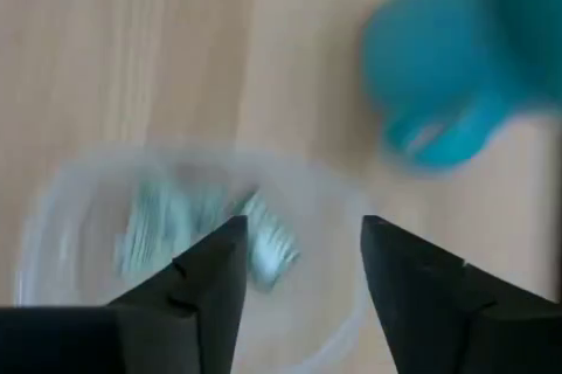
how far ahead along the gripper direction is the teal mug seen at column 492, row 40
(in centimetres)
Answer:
7 centimetres
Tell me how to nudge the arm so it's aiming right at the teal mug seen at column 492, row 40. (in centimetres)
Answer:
8 centimetres right; 5 centimetres up
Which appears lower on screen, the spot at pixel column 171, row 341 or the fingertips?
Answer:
the spot at pixel column 171, row 341
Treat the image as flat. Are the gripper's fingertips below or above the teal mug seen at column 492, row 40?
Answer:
below
